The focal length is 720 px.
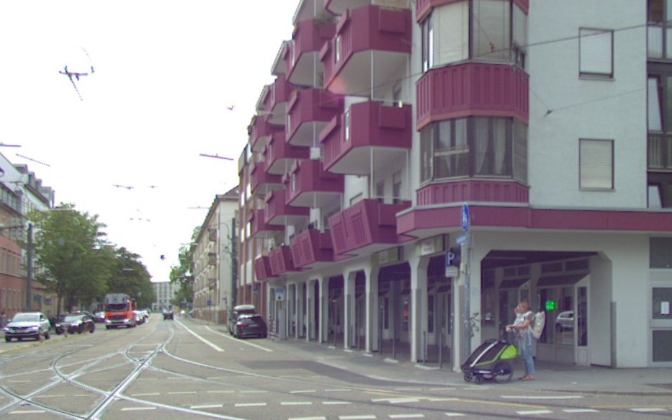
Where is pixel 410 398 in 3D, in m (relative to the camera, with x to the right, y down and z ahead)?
(1.22, 2.95, 11.30)

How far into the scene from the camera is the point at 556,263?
2153 cm

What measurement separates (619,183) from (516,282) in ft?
17.9

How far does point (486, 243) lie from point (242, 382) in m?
6.88

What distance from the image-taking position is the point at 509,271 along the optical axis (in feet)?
77.6

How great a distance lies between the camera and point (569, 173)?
59.1 feet

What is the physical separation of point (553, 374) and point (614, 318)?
10.4 ft

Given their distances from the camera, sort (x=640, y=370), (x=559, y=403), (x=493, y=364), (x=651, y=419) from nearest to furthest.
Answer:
(x=651, y=419)
(x=559, y=403)
(x=493, y=364)
(x=640, y=370)

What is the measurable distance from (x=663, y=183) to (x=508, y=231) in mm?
4953

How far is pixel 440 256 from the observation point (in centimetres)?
1984

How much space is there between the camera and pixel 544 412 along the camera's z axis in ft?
31.5

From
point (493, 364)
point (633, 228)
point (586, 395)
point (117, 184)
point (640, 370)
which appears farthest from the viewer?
point (117, 184)

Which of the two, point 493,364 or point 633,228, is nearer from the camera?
point 493,364

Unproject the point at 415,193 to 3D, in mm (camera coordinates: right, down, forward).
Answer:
(2337, -465, 20904)

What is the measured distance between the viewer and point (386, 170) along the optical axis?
23.8m

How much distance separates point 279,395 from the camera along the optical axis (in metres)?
11.8

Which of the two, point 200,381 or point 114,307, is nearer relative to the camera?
point 200,381

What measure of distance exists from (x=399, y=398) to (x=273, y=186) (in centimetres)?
3377

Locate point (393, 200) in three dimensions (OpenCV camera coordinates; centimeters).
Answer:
(187, -28, 2309)

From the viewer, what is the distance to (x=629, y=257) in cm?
1786

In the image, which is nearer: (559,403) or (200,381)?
(559,403)

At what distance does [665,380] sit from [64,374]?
43.4ft

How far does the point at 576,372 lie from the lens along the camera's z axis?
16.3 meters
